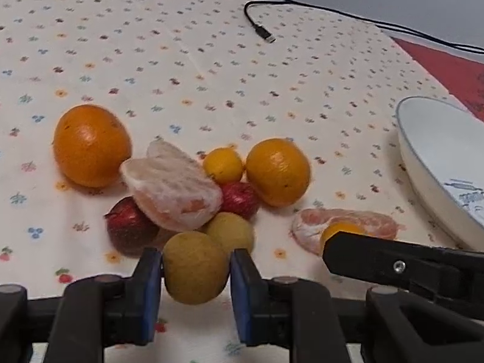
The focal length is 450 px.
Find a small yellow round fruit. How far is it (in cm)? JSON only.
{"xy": [221, 164], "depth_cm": 24.7}
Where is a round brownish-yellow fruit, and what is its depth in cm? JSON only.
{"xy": [194, 263], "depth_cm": 14.6}
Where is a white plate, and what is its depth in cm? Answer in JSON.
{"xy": [475, 181], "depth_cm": 35.7}
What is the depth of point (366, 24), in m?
0.670
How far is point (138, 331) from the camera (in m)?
0.097
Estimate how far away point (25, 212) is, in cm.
20.5
